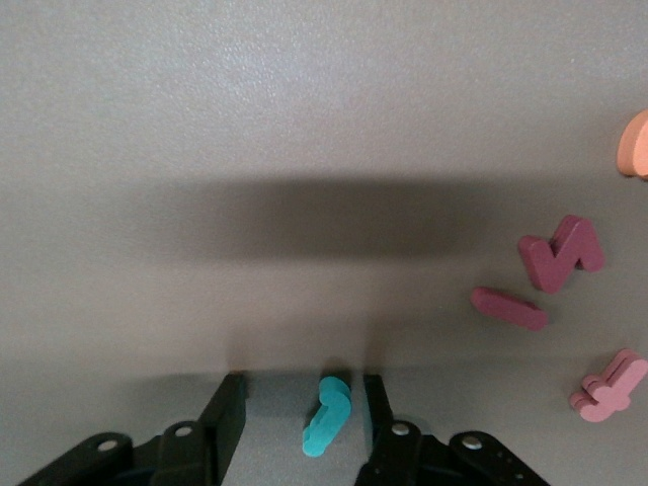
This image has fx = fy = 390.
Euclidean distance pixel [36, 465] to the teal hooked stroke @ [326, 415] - 4.9 inches
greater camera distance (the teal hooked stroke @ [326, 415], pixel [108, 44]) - the teal hooked stroke @ [326, 415]
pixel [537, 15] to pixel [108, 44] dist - 5.5 inches
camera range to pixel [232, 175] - 5.4 inches
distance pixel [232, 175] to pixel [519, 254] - 4.4 inches
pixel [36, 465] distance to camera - 6.5 inches
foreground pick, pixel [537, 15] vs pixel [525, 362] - pixel [537, 15]
